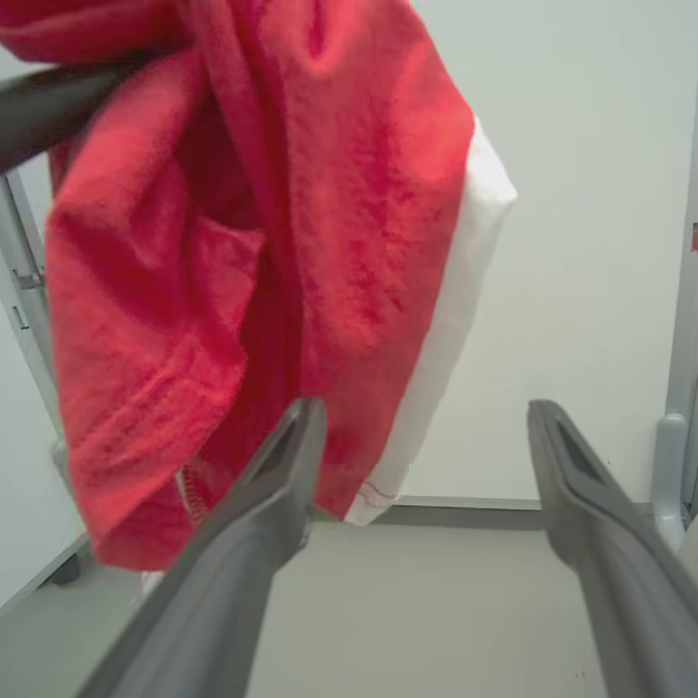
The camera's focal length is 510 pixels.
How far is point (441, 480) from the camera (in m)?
0.823
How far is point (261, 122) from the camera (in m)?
0.111
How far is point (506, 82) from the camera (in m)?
0.592
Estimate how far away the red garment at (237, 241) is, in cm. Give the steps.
Real size: about 9.0 cm
Opposite edges: (50, 286), (461, 189)
Size in the image = sqrt((461 - 50)^2 + (286 - 189)^2) = 422 px
Distance = focal length * real size / size in the image = 510 * 9.0 / 422 = 10.9 cm
